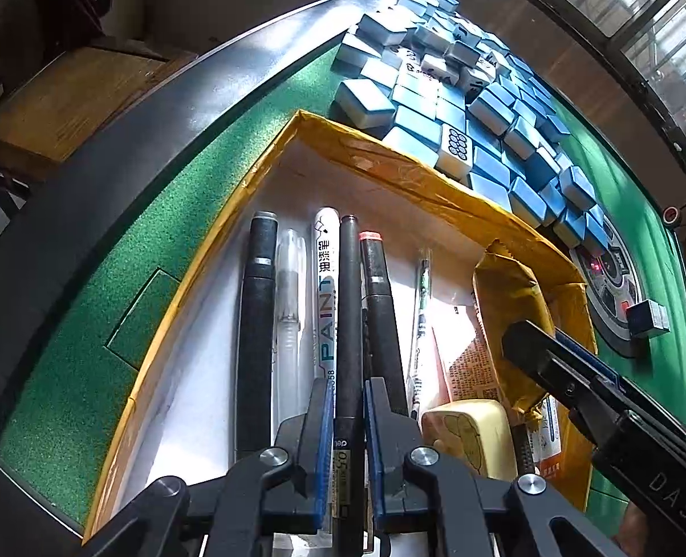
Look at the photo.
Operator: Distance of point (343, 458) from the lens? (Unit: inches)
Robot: Approximately 4.2 inches.
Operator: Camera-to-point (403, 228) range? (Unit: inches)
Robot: Around 8.2 inches.
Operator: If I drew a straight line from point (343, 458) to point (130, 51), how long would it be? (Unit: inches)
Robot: It comes to 34.6 inches.
